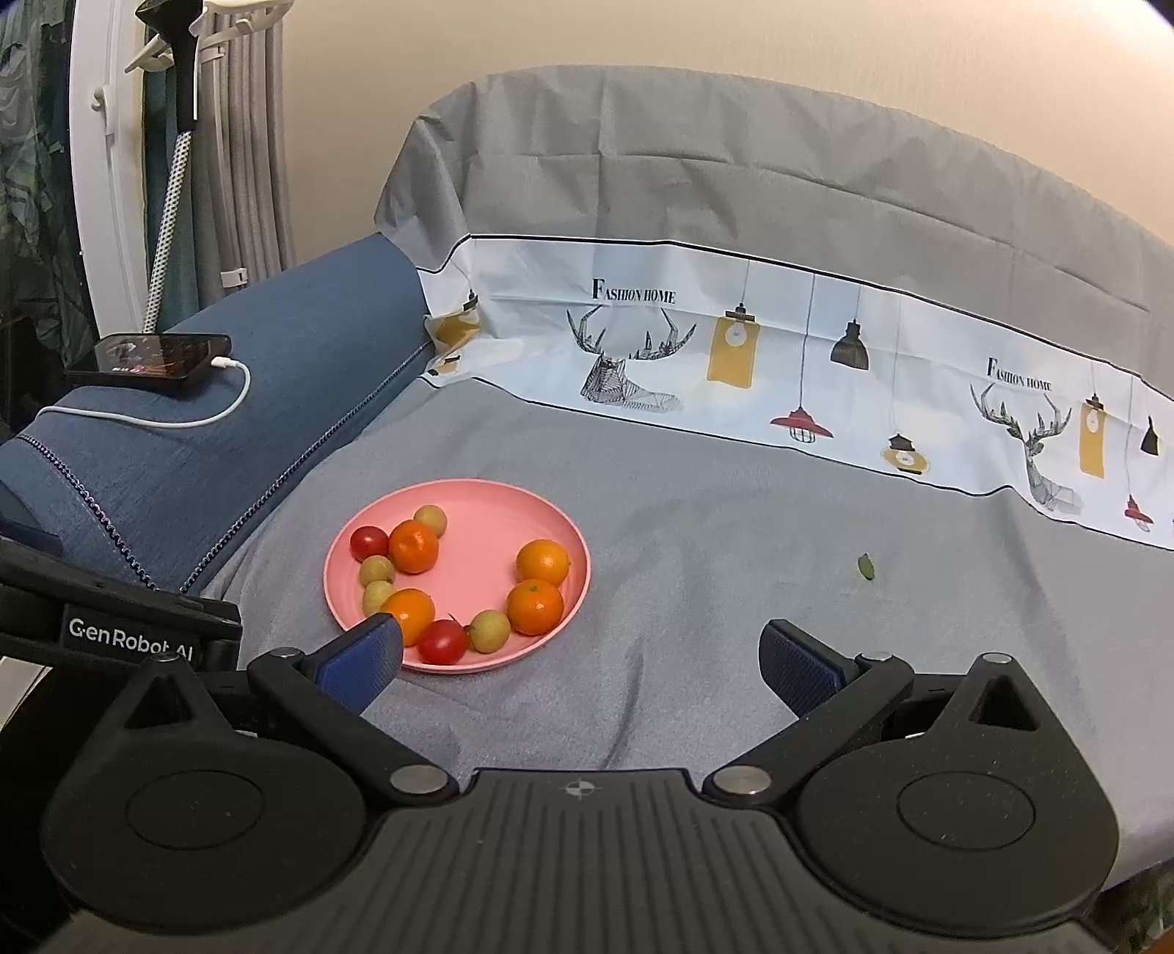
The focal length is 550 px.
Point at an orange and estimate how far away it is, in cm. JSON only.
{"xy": [536, 604], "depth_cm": 36.2}
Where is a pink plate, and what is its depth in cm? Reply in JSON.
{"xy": [491, 518], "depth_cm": 46.5}
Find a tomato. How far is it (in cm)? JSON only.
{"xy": [442, 643], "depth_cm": 33.5}
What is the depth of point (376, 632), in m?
0.118
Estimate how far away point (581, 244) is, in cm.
70.3
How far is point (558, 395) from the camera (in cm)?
66.3
